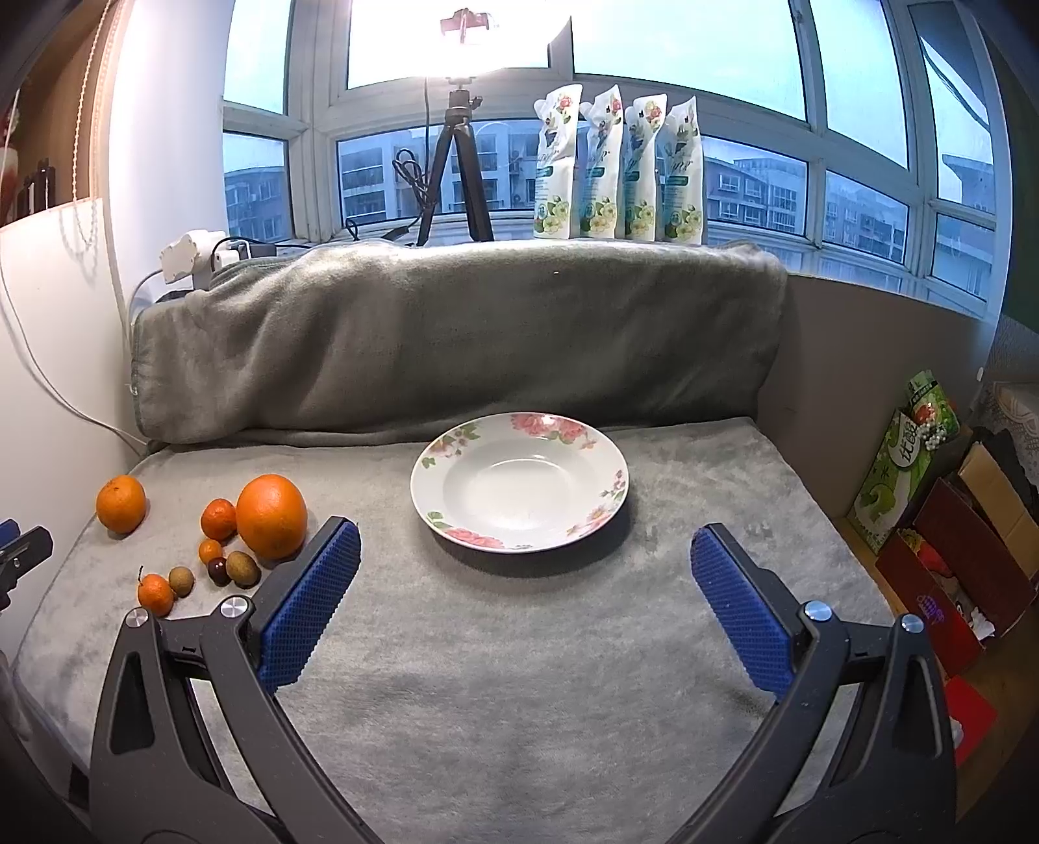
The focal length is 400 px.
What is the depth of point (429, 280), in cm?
34.9
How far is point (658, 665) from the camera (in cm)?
19.5
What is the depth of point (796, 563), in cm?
24.3
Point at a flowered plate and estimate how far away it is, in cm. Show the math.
Location: (506, 482)
Edges: (411, 490), (627, 476)
Apparent span = √((627 − 411)² + (490 − 476)²) = 216 px
Physical span ≈ 17.7 cm
Distance = focal length × physical span / apparent span = 400 × 17.7 / 216 = 32.8 cm
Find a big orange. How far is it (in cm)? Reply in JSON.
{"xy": [272, 511], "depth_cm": 26.0}
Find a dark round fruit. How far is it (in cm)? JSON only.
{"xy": [218, 567], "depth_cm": 24.0}
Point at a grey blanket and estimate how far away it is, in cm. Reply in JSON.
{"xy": [365, 341], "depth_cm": 36.8}
